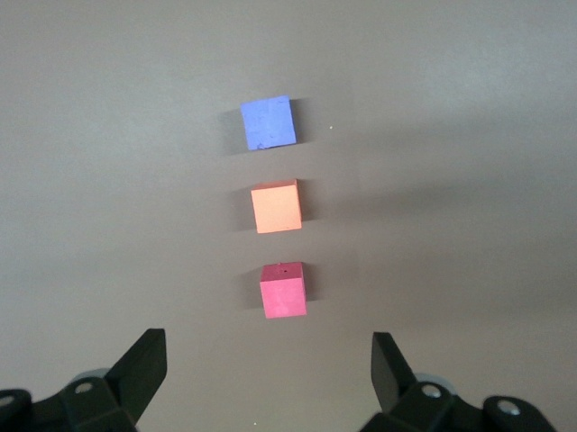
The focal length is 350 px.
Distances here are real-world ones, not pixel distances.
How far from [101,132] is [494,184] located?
0.579 metres

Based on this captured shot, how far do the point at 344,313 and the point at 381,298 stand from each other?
6.5 cm

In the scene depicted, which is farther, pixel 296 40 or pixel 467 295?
pixel 467 295

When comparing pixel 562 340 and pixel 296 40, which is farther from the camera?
pixel 562 340

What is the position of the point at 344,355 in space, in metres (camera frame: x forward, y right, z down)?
(0.590, 0.091, 0.231)

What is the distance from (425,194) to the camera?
51.8cm

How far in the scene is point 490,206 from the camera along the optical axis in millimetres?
520

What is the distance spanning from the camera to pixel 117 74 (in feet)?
1.578

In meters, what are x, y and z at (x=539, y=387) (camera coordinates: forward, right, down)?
(0.599, 0.429, 0.290)

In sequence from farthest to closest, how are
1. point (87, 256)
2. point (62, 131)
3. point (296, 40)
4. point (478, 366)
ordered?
1. point (478, 366)
2. point (87, 256)
3. point (62, 131)
4. point (296, 40)

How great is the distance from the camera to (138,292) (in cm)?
56.6

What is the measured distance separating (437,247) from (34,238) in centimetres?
63.0

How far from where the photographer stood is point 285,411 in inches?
24.49

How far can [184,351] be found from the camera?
594 mm

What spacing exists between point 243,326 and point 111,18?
1.605ft

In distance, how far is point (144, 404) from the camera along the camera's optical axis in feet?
0.418

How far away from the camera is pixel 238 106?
1.609ft

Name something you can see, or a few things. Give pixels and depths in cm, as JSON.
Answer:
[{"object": "orange block", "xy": [277, 208], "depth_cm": 46.3}, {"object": "pinkish-red cube", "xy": [282, 290], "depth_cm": 49.8}, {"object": "purple-blue cube", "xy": [267, 122], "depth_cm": 43.9}]
